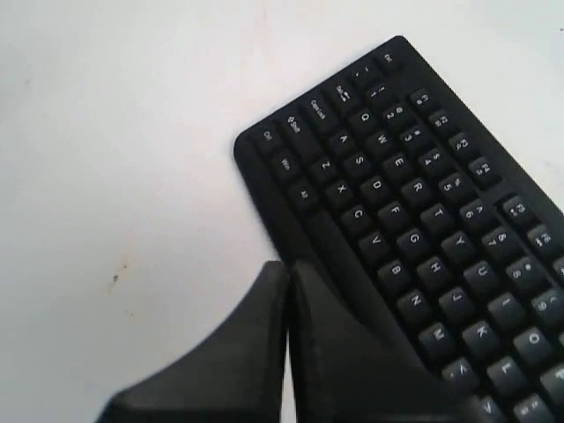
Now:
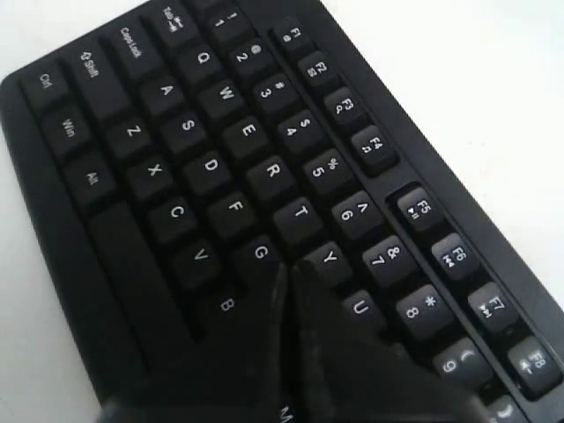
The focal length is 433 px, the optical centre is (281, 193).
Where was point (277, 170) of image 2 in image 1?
[420, 187]
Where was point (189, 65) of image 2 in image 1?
[356, 122]
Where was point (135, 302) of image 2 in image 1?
[338, 267]
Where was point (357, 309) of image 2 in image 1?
[480, 272]
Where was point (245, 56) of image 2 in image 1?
[392, 115]
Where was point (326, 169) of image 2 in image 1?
[453, 185]
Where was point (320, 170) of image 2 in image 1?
[449, 186]
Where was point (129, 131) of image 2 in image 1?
[323, 165]
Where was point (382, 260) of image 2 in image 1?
[494, 242]
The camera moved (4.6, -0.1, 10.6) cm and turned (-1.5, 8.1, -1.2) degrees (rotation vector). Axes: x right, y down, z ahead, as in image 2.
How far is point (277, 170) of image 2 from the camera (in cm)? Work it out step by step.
In image 1: (420, 187)
Lens distortion: small
Corrected for the turn = (420, 187) rotated by (1.5, -8.1, 1.2) degrees = (355, 178)
Shift in x = 355 − 277 = 78 px
Pixels from centre = 355 − 281 = 74 px
Depth = (focal length × move right − pixels from centre × move ahead) ÷ shift = (433 × 4.6 − 74 × 10.6) ÷ 78 = (1991.8 − 784.4) ÷ 78 = 1207.4 ÷ 78 = 15.5 cm
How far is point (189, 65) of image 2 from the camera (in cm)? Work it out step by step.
In image 1: (356, 122)
Lens distortion: small
Corrected for the turn = (356, 122) rotated by (1.5, -8.1, 1.2) degrees = (296, 112)
Shift in x = 296 − 189 = 107 px
Pixels from centre = 296 − 281 = 15 px
Depth = (focal length × move right − pixels from centre × move ahead) ÷ shift = (433 × 4.6 − 15 × 10.6) ÷ 107 = (1991.8 − 159) ÷ 107 = 1832.8 ÷ 107 = 17.1 cm
